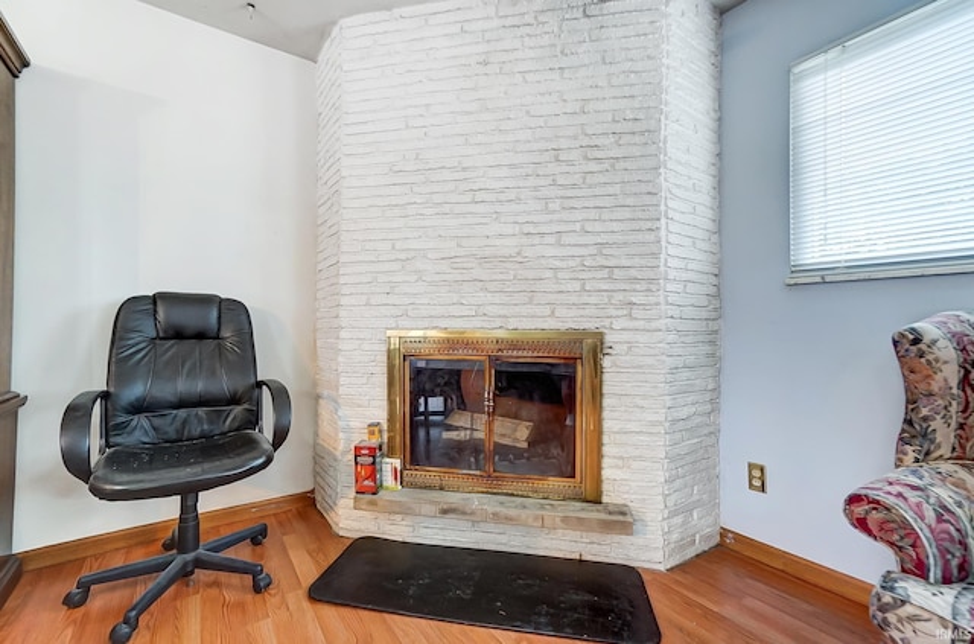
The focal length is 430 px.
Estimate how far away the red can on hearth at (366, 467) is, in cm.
192.6
